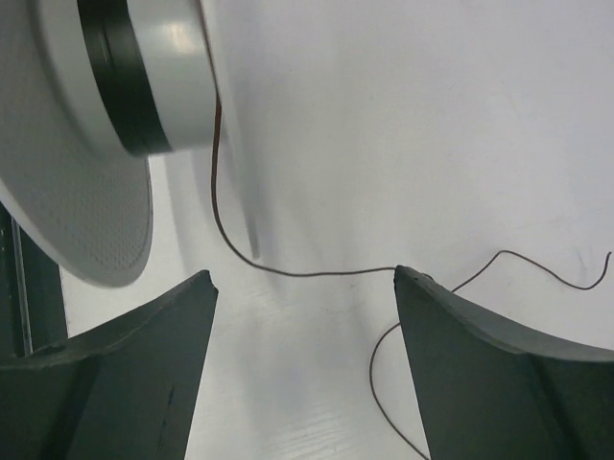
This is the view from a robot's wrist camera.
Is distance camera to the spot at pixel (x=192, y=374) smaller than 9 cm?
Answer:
Nope.
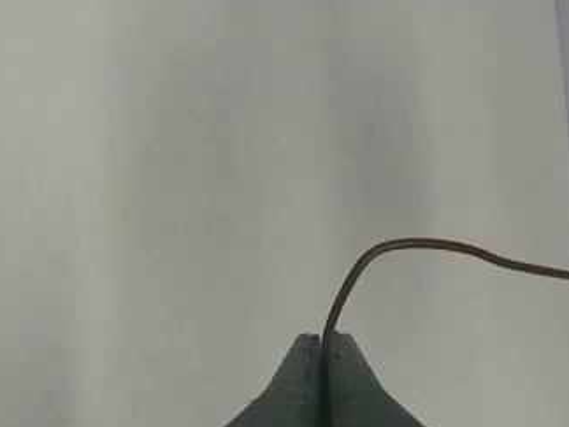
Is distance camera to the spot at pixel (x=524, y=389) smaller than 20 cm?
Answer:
Nope.
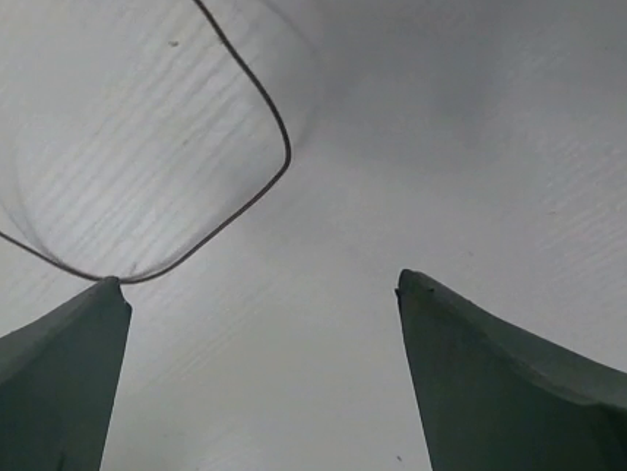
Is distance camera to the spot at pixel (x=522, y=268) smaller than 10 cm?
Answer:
Nope.
